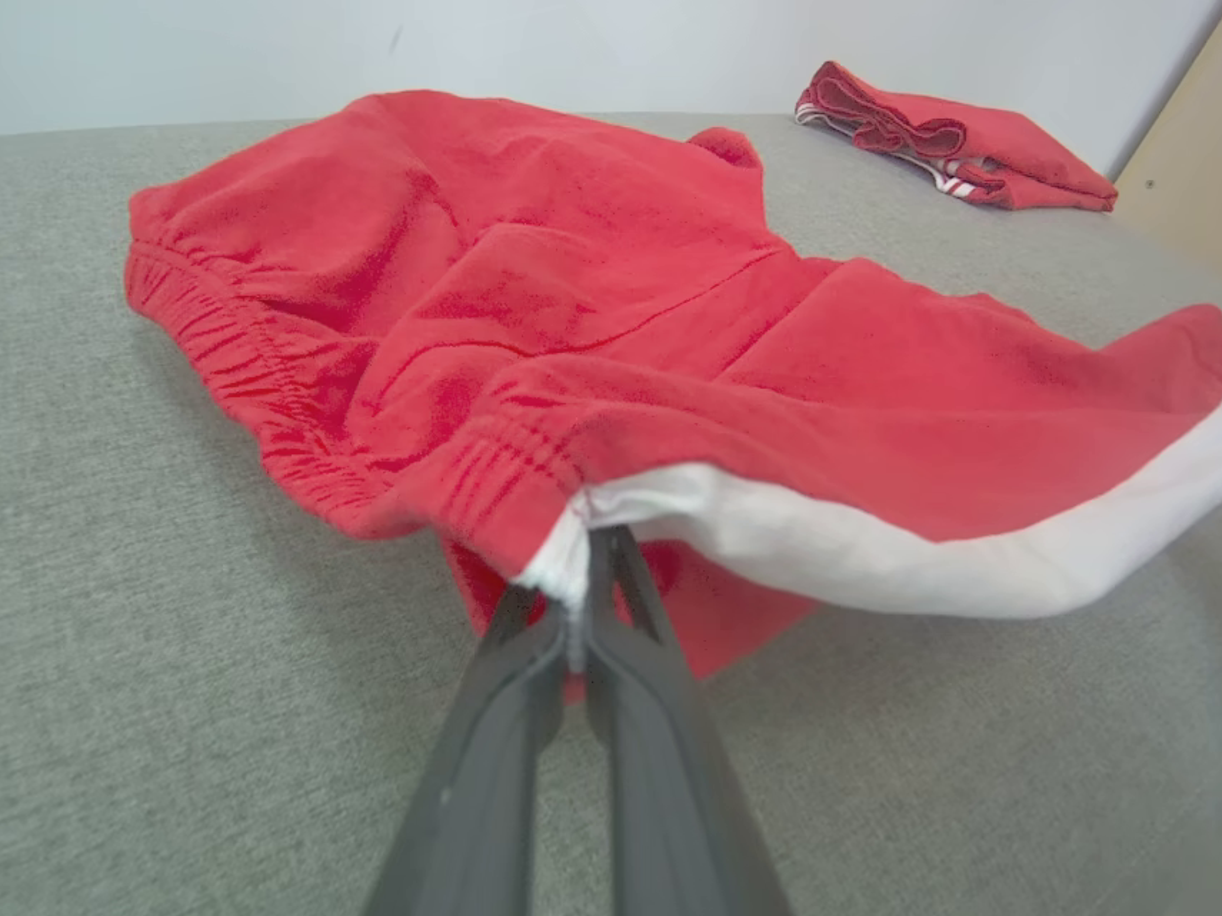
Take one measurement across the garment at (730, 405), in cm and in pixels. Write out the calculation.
Actual size ~ 33.0 cm
Edges: (126, 280), (1218, 506)
Apparent size = sqrt((1218 - 126)**2 + (506 - 280)**2) = 1115 px
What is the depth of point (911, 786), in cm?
17.3
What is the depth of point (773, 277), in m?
0.290
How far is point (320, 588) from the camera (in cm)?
16.5
